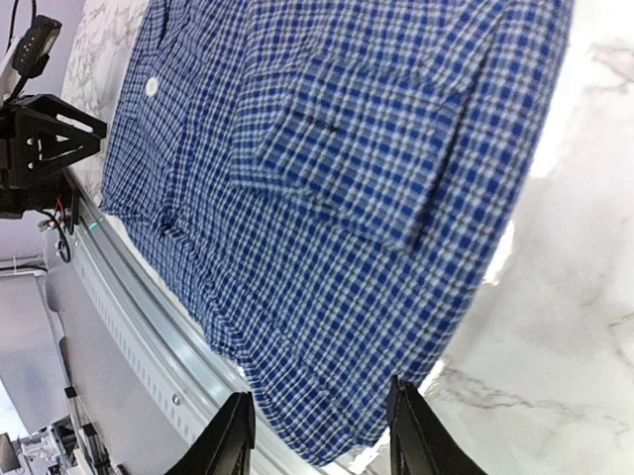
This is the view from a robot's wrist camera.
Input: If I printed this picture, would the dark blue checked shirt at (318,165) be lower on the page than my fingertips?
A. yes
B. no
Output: B
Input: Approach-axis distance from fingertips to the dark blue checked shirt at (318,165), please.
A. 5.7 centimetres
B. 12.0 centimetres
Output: A
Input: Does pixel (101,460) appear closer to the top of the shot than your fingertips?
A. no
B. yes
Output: A
